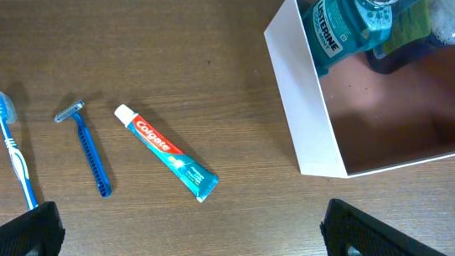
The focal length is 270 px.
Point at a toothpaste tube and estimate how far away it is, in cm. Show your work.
Position in the image: (199, 180)
Endpoints: (124, 105), (210, 191)
Apparent size = √((210 - 124)² + (191 - 105)²) = 122 px
Physical size ≈ 14.2 cm
Depth = focal length · physical size / apparent size = 270 · 14.2 / 122 = 31.4 cm
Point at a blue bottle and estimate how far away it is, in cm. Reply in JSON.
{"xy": [348, 20], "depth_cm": 23.4}
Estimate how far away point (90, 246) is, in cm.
30.7
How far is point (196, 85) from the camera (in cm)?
34.4
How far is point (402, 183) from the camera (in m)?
0.338
